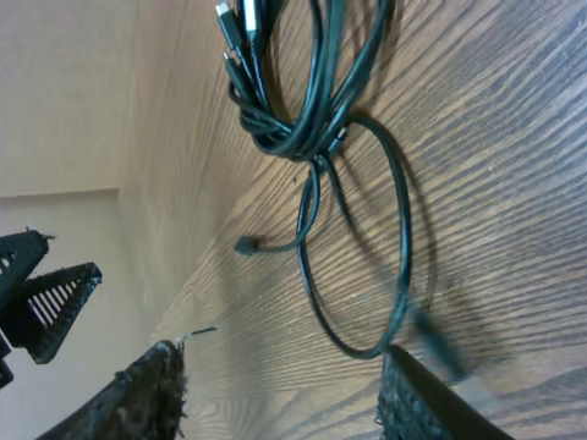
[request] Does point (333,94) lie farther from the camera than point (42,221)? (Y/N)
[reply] N
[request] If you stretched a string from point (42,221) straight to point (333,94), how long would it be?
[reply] 96.3 centimetres
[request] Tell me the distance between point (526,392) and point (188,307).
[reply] 47.1 centimetres
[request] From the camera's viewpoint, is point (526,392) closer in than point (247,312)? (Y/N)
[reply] Y
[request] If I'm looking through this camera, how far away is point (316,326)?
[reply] 26.8 centimetres
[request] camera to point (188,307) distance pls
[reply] 55.3 centimetres
